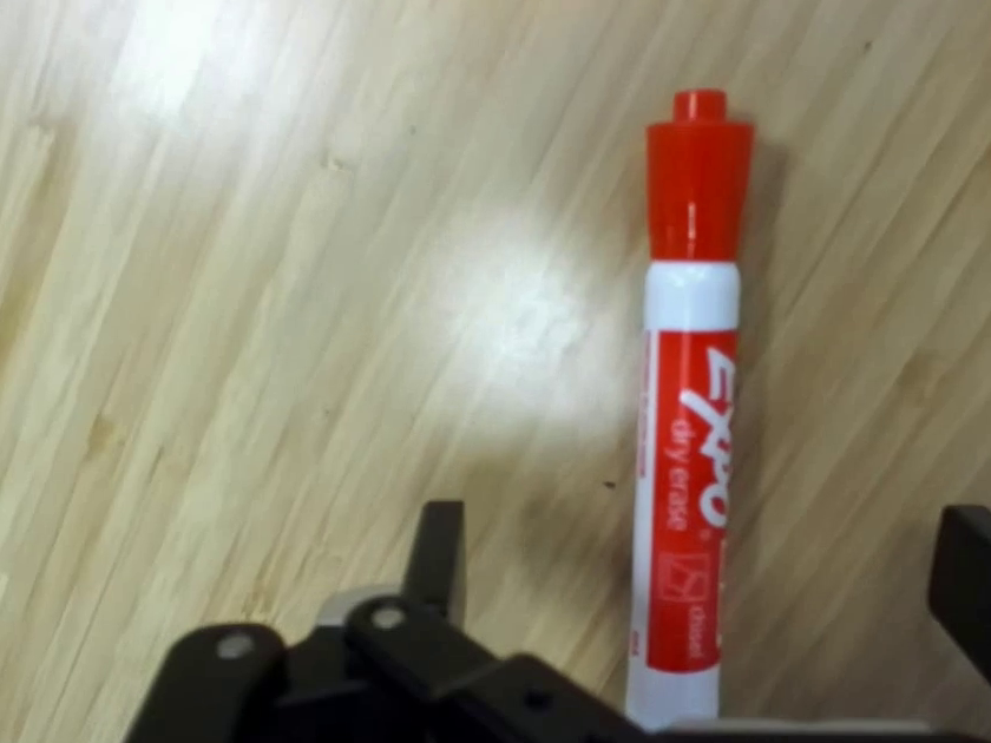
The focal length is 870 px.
How far off is the red-and-white label near x=697, y=355 from whoever took this picture? Answer in a sentence. -> I'd estimate 14.8 cm.
The red-and-white label near x=697, y=355, length end to end? Tell me briefly. -> Best guess, 6.3 cm.
How wide is the red-and-white label near x=697, y=355 from the gripper's point of view? Answer in a sentence. -> I'd estimate 1.3 cm.
The red-and-white label near x=697, y=355 to the marker near x=702, y=143, how far? Tell me briefly. -> Just about 3.5 cm.
